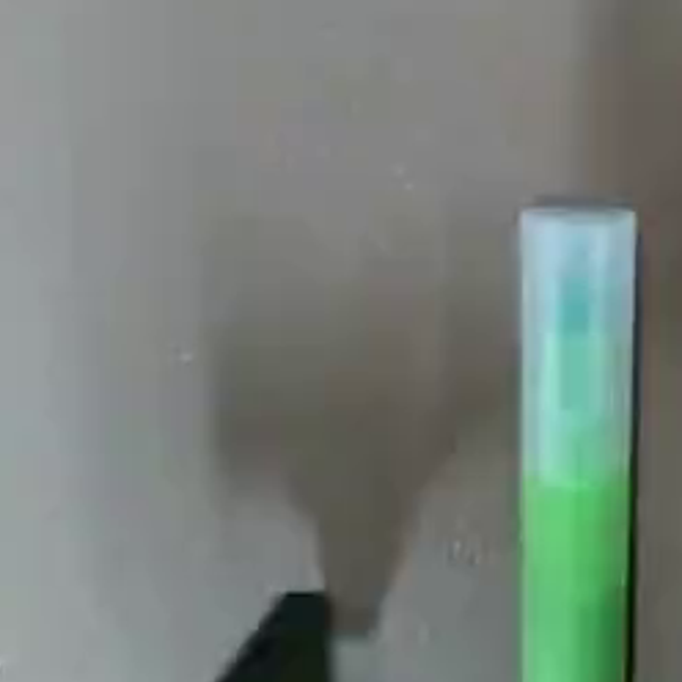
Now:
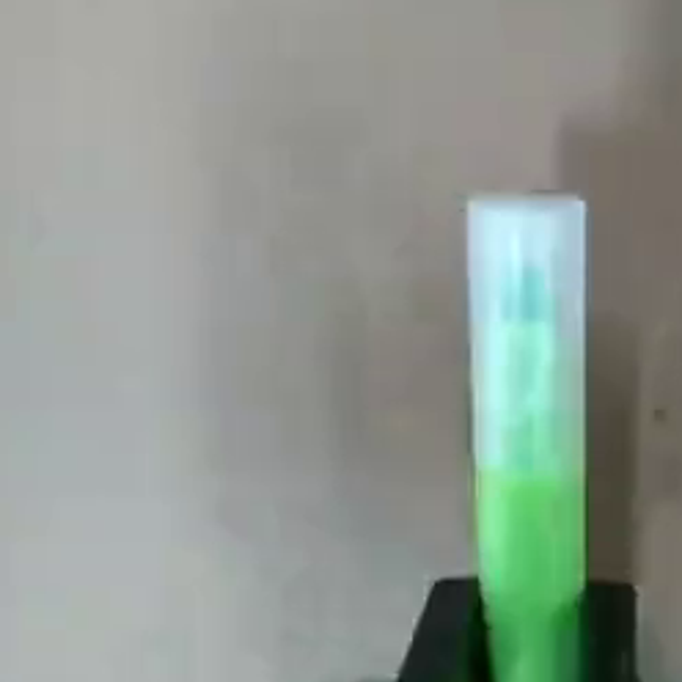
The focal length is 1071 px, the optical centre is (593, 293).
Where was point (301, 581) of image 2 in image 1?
[132, 556]
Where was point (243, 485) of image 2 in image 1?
[52, 441]
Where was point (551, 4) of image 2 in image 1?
out of view
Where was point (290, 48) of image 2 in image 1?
out of view
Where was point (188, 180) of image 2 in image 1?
out of view
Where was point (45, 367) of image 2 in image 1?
out of view
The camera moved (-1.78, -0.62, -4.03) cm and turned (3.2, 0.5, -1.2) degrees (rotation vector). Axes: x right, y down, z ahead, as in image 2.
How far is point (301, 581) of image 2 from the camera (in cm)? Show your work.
Same point in image 1: (132, 556)
Lens distortion: small
Corrected for the turn = (132, 556) rotated by (-3.2, -0.5, 1.2) degrees = (108, 611)
Shift in x = 108 - 301 = -193 px
Pixels from centre = 108 - 593 = -485 px
Depth = (focal length × move right - pixels from centre × move ahead) / shift = (1071 × (-1.78) - (-485) × (-4.03)) / (-193) = (-1906.38 - 1954.55) / (-193) = -3860.93 / (-193) = 20.0 cm
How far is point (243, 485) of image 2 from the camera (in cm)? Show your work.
Same point in image 1: (52, 441)
Lens distortion: small
Corrected for the turn = (52, 441) rotated by (-3.2, -0.5, 1.2) degrees = (32, 492)
Shift in x = 32 - 243 = -211 px
Pixels from centre = 32 - 593 = -561 px
Depth = (focal length × move right - pixels from centre × move ahead) / shift = (1071 × (-1.78) - (-561) × (-4.03)) / (-211) = (-1906.38 - 2260.83) / (-211) = -4167.21 / (-211) = 19.7 cm
